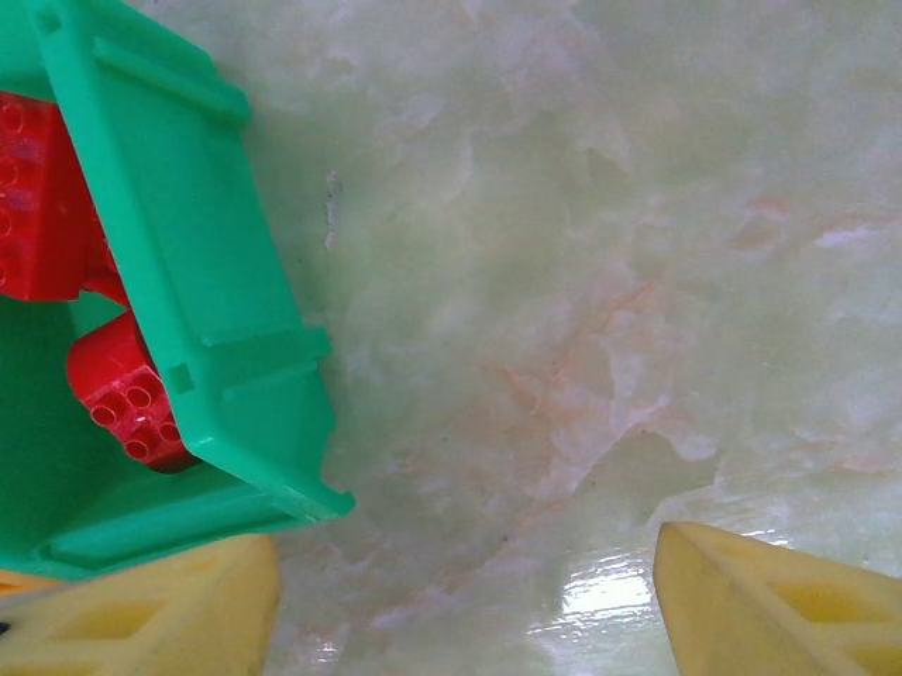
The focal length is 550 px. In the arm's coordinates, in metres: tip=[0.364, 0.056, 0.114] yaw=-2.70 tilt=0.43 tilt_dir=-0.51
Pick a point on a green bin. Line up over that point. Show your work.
Green bin: at (182, 252)
Where the gripper would land: (538, 419)
Gap right in the picture ≈ -0.083 m
Gap up in the picture ≈ 0.057 m
Picture right, in the arm's axes = (cos(yaw), sin(yaw)) = (cos(-2.70), sin(-2.70)) = (-0.904, -0.427)
Picture up, in the arm's axes = (-sin(yaw), cos(yaw)) = (0.427, -0.904)
Move = gap right × picture right + gap up × picture up = -0.083 × (-0.904, -0.427) + 0.057 × (0.427, -0.904) = (0.099, -0.016) m
Goal = tip + move = (0.364, 0.056) + (0.099, -0.016) = (0.463, 0.040) m
Length of the move = √(0.099² + (-0.016)²) = 0.100 m
Lined up before the move (within 0.02 m)? 0.100 ≥ 0.02, so no
